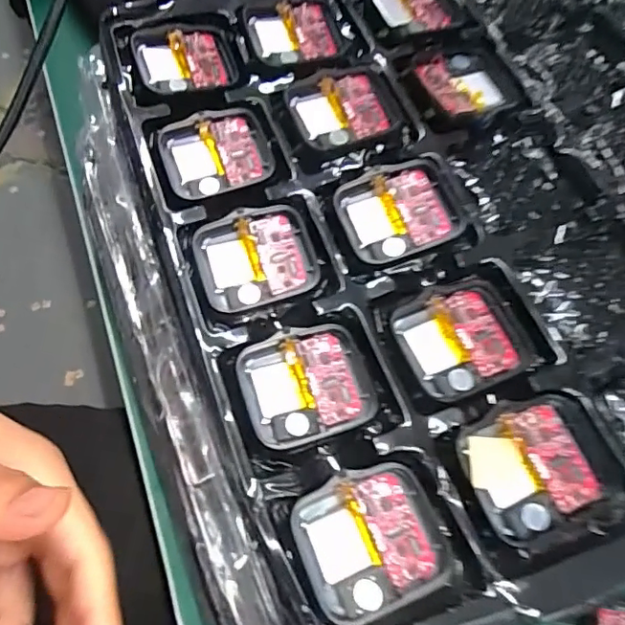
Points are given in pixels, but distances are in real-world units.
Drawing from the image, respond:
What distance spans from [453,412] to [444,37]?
16.9 centimetres

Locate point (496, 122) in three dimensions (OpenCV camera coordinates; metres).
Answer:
(0.077, -0.082, 0.240)

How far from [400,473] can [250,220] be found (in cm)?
10.3

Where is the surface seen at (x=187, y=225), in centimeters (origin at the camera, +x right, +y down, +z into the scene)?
(-4.7, -3.3, 20.1)

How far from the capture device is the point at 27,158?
3.565 feet

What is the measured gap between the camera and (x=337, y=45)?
0.24m

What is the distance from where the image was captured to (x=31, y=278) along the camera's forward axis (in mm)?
1030

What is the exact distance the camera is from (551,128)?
0.24 metres

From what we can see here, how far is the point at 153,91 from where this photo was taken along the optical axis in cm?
21.6

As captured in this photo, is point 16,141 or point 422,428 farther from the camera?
point 16,141

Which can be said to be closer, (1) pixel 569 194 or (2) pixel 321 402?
(2) pixel 321 402

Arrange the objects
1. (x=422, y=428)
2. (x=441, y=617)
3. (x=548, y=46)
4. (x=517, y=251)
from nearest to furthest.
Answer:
(x=441, y=617) < (x=422, y=428) < (x=517, y=251) < (x=548, y=46)

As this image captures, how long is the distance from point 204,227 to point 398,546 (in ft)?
0.41

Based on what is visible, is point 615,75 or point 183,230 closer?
point 183,230

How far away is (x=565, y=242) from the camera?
0.23 m

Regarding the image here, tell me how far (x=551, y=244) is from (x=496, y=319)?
0.04m

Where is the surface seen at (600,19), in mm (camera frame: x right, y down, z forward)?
(137, -141, 271)

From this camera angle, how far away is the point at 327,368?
196 mm

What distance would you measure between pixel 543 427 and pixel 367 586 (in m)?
0.07

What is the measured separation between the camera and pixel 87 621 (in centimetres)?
20.0

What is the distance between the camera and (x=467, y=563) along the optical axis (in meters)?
0.18

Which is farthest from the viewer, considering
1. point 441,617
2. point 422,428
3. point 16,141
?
point 16,141

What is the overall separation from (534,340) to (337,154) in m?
0.10
